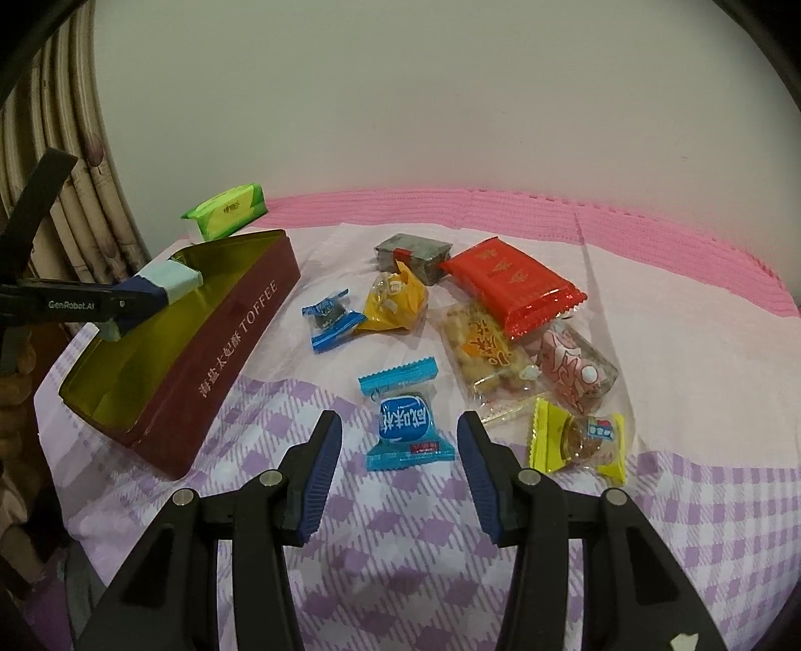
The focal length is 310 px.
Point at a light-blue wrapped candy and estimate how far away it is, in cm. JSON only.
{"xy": [406, 426], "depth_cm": 14.4}
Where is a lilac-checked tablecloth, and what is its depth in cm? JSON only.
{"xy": [401, 565], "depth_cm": 10.9}
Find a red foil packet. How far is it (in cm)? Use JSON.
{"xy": [513, 286], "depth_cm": 19.1}
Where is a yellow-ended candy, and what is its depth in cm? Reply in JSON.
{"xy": [583, 435], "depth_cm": 12.6}
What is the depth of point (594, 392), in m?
0.141
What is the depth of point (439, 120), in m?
0.370
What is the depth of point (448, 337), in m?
0.205
